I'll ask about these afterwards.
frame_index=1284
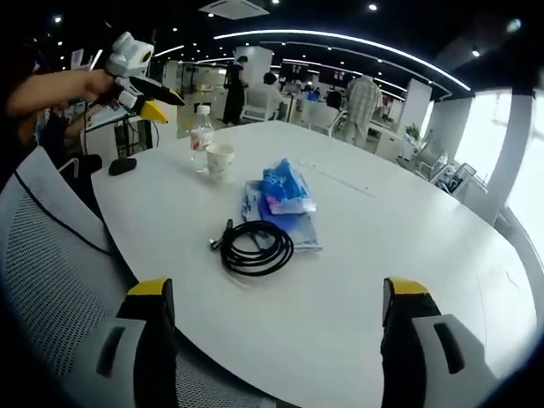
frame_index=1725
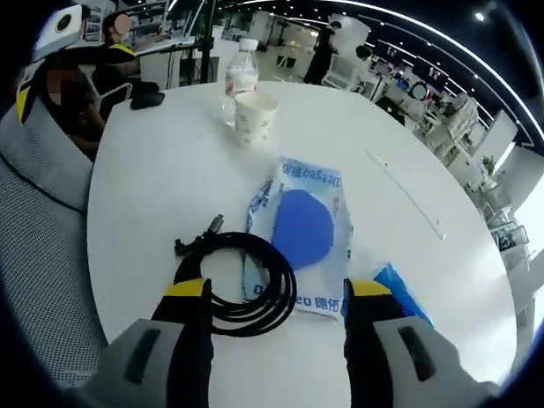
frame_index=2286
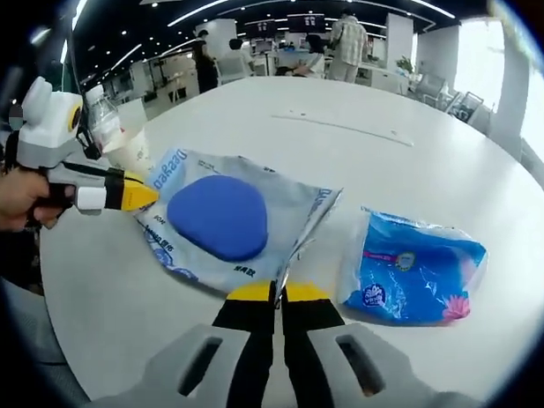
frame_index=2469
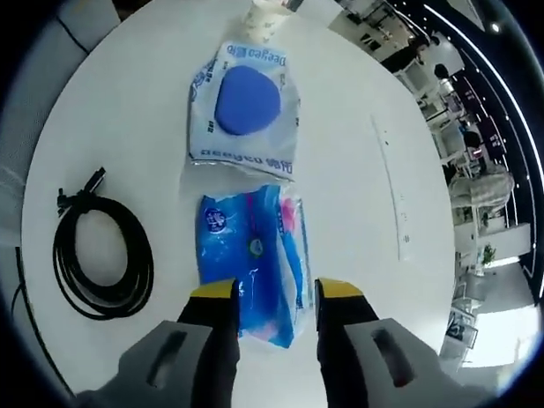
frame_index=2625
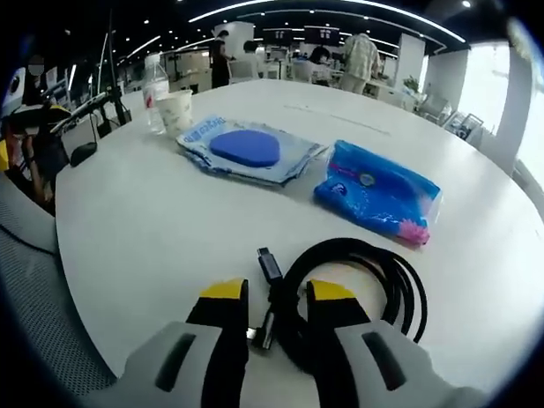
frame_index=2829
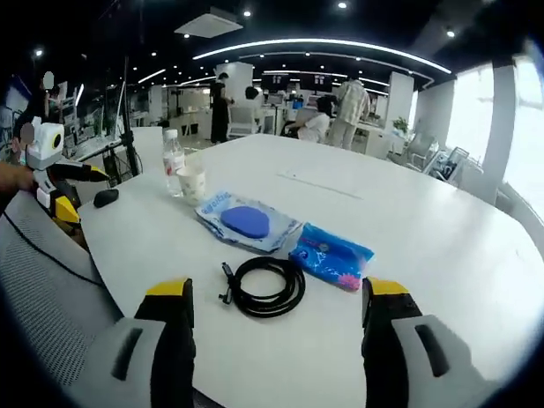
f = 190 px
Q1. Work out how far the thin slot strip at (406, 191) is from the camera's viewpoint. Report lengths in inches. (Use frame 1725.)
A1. 13.7

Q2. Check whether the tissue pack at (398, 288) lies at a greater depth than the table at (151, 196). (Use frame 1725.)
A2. no

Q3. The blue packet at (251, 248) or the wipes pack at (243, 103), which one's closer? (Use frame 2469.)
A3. blue packet

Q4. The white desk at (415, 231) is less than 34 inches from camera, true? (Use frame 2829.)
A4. yes

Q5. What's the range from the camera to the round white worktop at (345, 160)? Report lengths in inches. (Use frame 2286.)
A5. 9.3

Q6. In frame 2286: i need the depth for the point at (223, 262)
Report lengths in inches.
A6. 5.6

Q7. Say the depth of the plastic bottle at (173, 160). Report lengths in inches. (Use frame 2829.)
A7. 16.1

